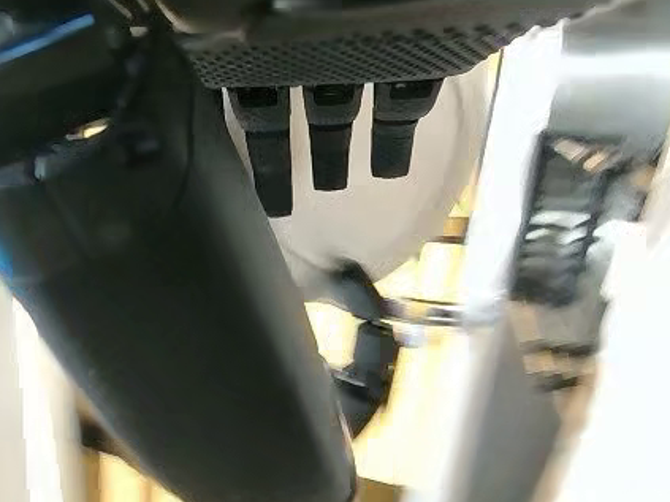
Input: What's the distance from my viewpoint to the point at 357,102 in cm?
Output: roughly 13.2 centimetres
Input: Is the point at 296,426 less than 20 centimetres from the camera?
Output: yes
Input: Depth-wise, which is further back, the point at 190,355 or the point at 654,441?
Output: the point at 654,441
